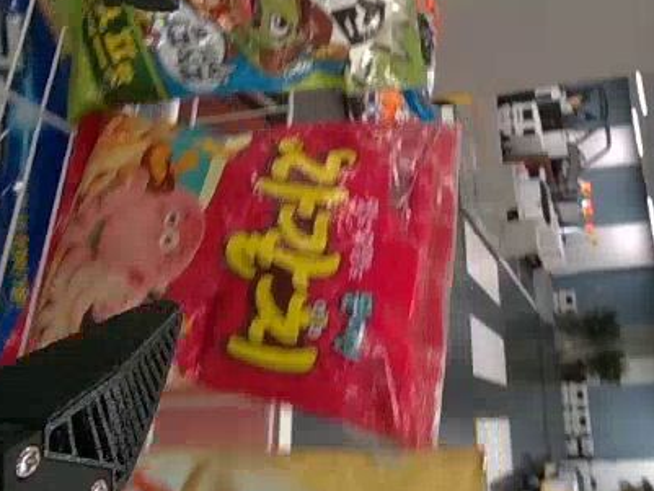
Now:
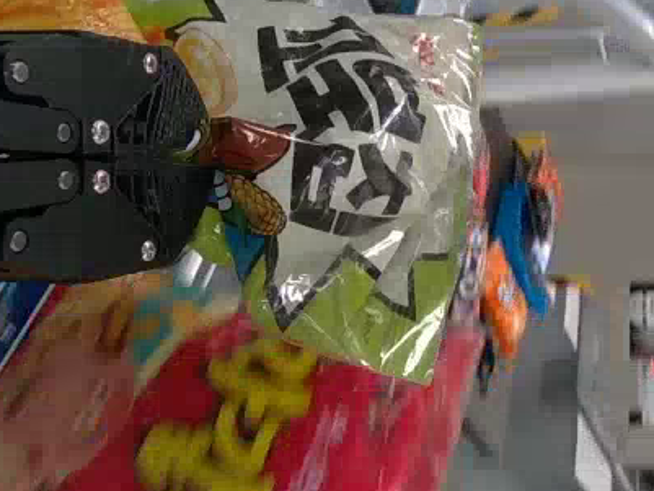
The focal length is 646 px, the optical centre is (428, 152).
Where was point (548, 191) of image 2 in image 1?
[428, 17]
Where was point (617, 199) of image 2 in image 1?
[488, 17]
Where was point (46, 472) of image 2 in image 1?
[151, 284]
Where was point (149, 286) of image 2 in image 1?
[168, 135]
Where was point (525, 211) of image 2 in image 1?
hidden
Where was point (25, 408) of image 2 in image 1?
[108, 244]
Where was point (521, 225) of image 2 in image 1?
hidden
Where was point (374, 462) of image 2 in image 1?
[405, 228]
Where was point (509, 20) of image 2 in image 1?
out of view
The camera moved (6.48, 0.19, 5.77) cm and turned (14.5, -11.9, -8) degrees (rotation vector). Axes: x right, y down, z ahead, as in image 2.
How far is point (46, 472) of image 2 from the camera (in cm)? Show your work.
Same point in image 1: (151, 284)
Lens distortion: small
Without the rotation = (151, 284) rotated by (-14.5, 11.9, 8) degrees = (257, 419)
Shift in x = 257 − 46 = 211 px
Pixels from centre = 257 − 428 = -171 px
Depth = (focal length × move right − pixels from centre × move ahead) / shift = (646 × 6.48 − (-171) × 5.77) / 211 = (4186.08 − (-986.67)) / 211 = 5172.75 / 211 = 24.5 cm
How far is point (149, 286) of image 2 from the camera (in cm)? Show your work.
Same point in image 1: (168, 135)
Lens distortion: small
Without the rotation = (168, 135) rotated by (-14.5, 11.9, 8) degrees = (304, 271)
Shift in x = 304 − 149 = 155 px
Pixels from centre = 304 − 428 = -124 px
Depth = (focal length × move right − pixels from centre × move ahead) / shift = (646 × 6.48 − (-124) × 5.77) / 155 = (4186.08 − (-715.48)) / 155 = 4901.56 / 155 = 31.6 cm
